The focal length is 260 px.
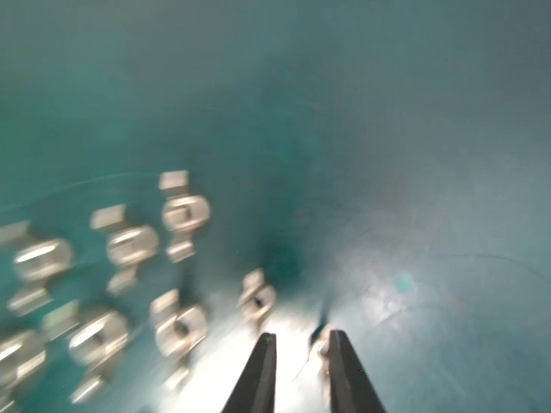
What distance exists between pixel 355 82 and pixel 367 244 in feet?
0.260

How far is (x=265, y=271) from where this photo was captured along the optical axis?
0.433 ft

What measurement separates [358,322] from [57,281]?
15.4 cm

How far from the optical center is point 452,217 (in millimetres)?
135

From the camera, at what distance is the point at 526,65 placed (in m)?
0.137

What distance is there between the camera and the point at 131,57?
0.129m

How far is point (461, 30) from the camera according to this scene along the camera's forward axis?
0.135 meters

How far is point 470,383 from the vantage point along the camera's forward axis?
5.47 inches

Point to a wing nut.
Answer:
(322, 348)

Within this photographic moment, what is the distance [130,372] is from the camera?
133 mm

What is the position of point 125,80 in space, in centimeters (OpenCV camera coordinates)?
(-7.4, -5.8, 12.9)

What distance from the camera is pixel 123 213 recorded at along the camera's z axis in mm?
130

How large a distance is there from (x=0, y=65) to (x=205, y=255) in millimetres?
129

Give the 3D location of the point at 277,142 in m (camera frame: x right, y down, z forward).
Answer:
(0.001, -0.031, 0.131)

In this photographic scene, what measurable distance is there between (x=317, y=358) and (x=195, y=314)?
0.067 meters
